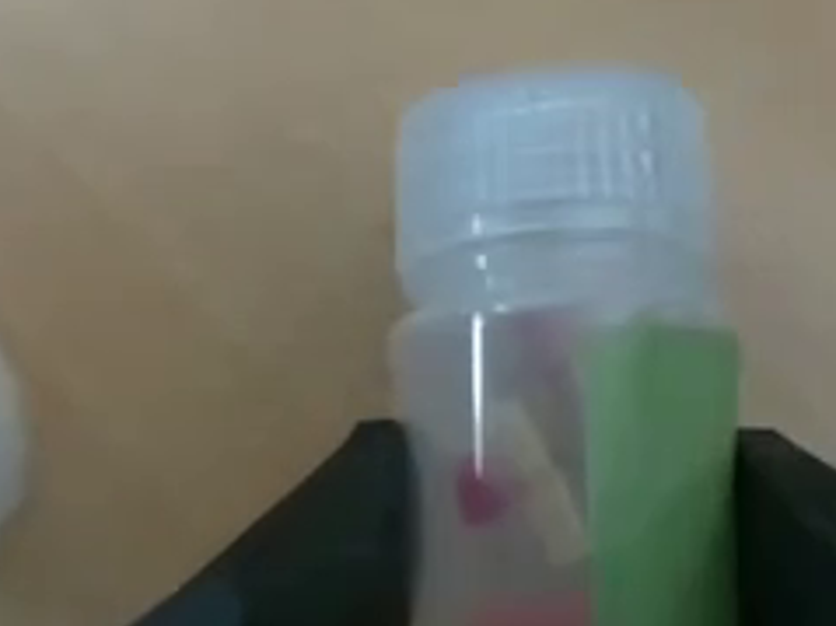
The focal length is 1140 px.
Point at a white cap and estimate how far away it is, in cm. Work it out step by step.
Location: (540, 152)
Edge pixels: (399, 175), (706, 157)
Apparent size = sqrt((706 - 399)^2 + (175 - 157)^2) = 308 px
Physical size ≈ 3.1 cm
Distance from the camera = focal length * physical size / apparent size = 1140 * 3.1 / 308 = 11.5 cm
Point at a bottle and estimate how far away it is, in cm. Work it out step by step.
Location: (564, 351)
Edge pixels: (409, 432), (731, 422)
Apparent size = sqrt((731 - 409)^2 + (432 - 422)^2) = 322 px
Physical size ≈ 2.9 cm
Distance from the camera = focal length * physical size / apparent size = 1140 * 2.9 / 322 = 10.3 cm
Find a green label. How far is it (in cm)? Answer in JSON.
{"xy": [655, 368], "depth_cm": 10.0}
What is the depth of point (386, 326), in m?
0.144
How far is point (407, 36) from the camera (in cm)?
15.2
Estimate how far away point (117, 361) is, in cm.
14.4
